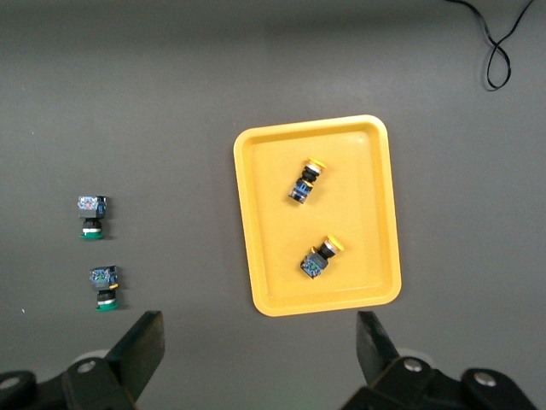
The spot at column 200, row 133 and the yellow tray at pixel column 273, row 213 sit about 19.6 cm from each other.
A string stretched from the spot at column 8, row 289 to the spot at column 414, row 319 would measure 78.0 cm.
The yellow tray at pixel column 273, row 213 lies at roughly 60.4 cm from the camera.
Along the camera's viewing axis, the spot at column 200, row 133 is 59.9 cm out.
